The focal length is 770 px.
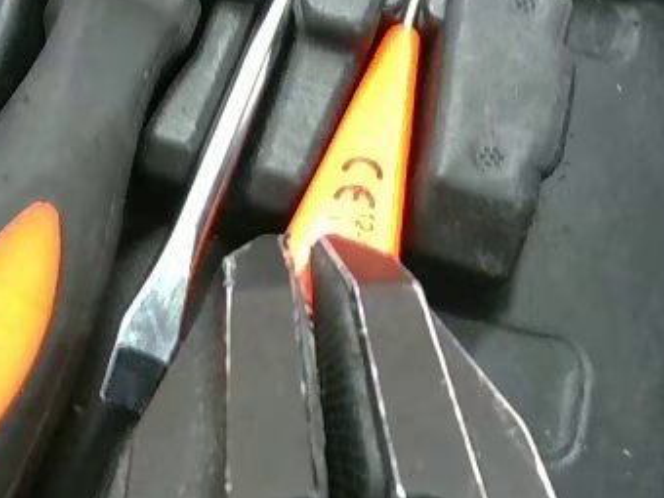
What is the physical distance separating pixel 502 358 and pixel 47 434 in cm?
6.5

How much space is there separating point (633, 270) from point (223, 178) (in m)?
0.066

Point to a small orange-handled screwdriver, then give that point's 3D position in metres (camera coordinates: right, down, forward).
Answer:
(368, 149), at (0.005, -0.014, 0.110)

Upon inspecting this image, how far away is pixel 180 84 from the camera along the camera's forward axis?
11.2 cm

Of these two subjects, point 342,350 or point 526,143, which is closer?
point 342,350

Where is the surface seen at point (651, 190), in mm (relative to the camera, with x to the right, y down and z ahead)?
(52, -10, 132)

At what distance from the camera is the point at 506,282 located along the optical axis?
0.120m

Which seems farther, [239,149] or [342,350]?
[239,149]

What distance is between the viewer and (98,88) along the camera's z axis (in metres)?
0.105

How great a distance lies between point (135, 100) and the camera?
108 mm

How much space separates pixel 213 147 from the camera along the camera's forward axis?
0.109 meters

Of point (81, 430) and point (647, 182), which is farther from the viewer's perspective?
point (647, 182)

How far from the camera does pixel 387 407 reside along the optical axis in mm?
64

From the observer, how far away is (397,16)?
0.125 meters

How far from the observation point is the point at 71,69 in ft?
0.345

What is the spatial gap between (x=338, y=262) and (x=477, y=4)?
6.0 cm

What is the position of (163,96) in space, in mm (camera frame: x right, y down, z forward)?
(-25, -22, 112)

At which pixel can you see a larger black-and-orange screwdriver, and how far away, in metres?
(4, 329), 0.084 metres

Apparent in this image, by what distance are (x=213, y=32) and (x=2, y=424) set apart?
0.066m
